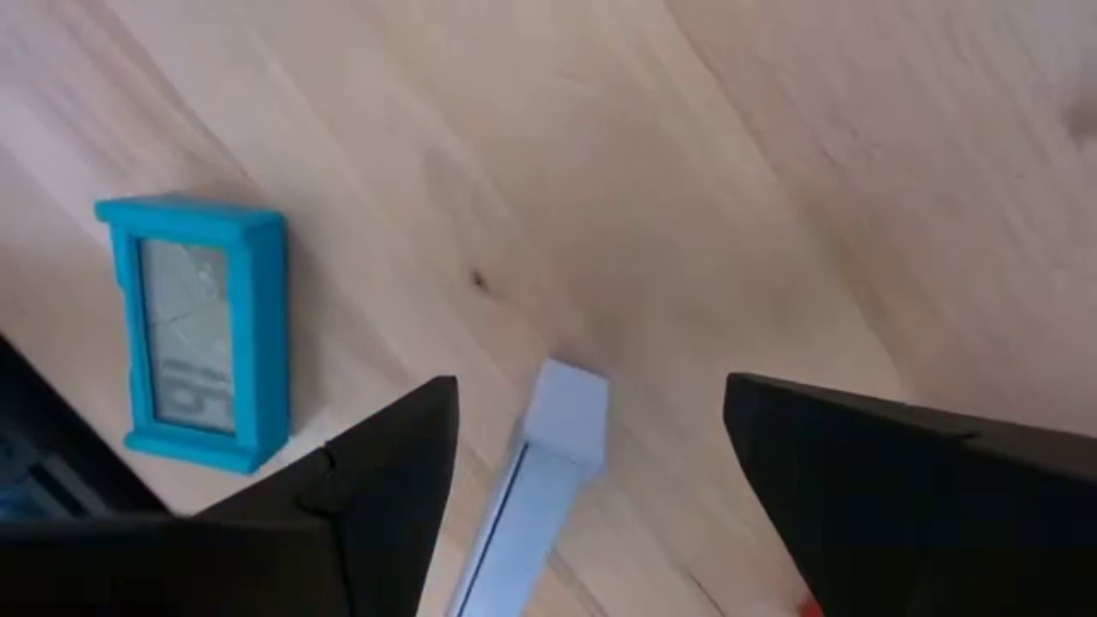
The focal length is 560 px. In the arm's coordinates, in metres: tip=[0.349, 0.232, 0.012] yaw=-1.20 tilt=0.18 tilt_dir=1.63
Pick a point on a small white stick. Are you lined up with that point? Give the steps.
Small white stick: pixel (552, 461)
Going straight down, the gripper lands at: (601, 396)
Error right in the image ≈ -0.008 m
Error up in the image ≈ -0.006 m
Image right, in the arm's axes = (cos(yaw), sin(yaw)) = (cos(-1.20), sin(-1.20)) = (0.362, -0.932)
Image up, in the arm's axes = (-sin(yaw), cos(yaw)) = (0.932, 0.362)
Move = error right * image right + error up * image up = -0.008 * (0.362, -0.932) + (-0.006) * (0.932, 0.362) = (-0.008, 0.005) m
New position = tip + move = (0.349, 0.232) + (-0.008, 0.005) = (0.341, 0.237) m
Distance to move = sqrt((-0.008)^2 + 0.005^2) = 0.009 m
Lined up (within 0.02 m)? 0.009 < 0.02, so yes
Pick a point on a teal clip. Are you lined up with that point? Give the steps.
Teal clip: pixel (191, 326)
Going straight down, the gripper lands at: (601, 396)
Error right in the image ≈ -0.096 m
Error up in the image ≈ 0.008 m
Image right, in the arm's axes = (cos(yaw), sin(yaw)) = (cos(-1.20), sin(-1.20)) = (0.362, -0.932)
Image up, in the arm's axes = (-sin(yaw), cos(yaw)) = (0.932, 0.362)
Move = error right * image right + error up * image up = -0.096 * (0.362, -0.932) + 0.008 * (0.932, 0.362) = (-0.027, 0.092) m
New position = tip + move = (0.349, 0.232) + (-0.027, 0.092) = (0.322, 0.324) m
Distance to move = sqrt((-0.027)^2 + 0.092^2) = 0.096 m
Lined up (within 0.02 m)? 0.096 >= 0.02, so no
